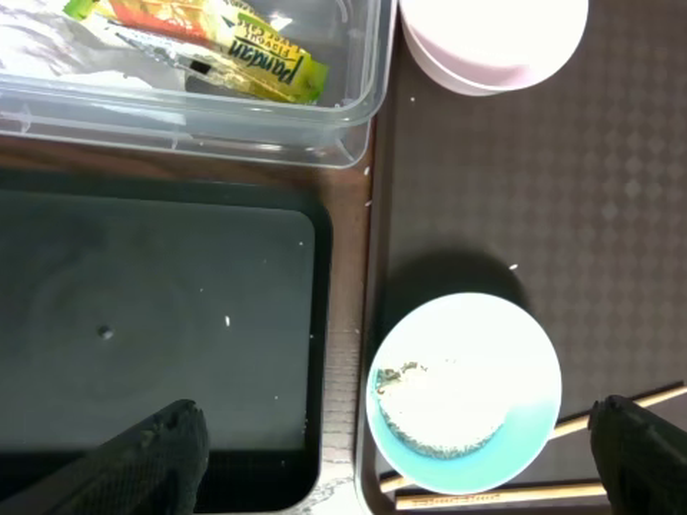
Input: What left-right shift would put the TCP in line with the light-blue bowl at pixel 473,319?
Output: My estimate is 5.1 centimeters to the right.
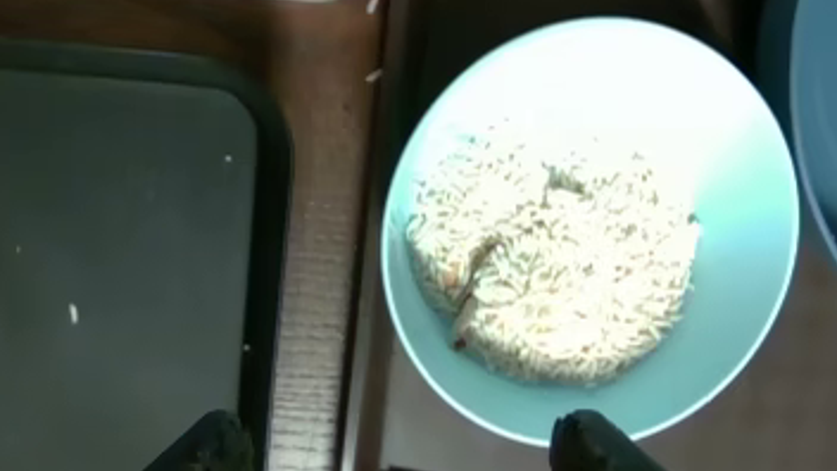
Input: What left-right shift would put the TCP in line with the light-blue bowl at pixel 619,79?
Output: My estimate is 6.7 centimeters to the right.
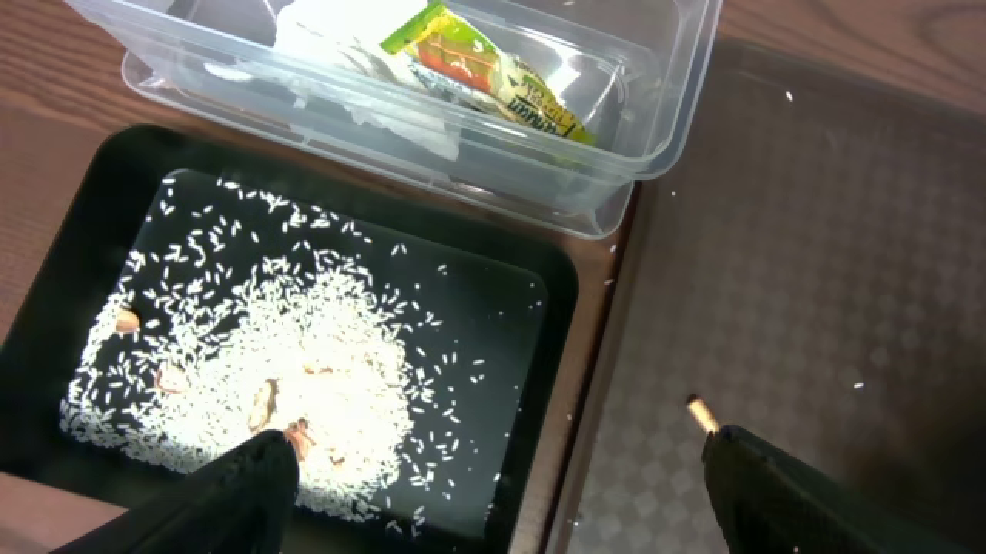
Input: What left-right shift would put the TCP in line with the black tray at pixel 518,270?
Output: My estimate is 1.3 centimeters to the right.
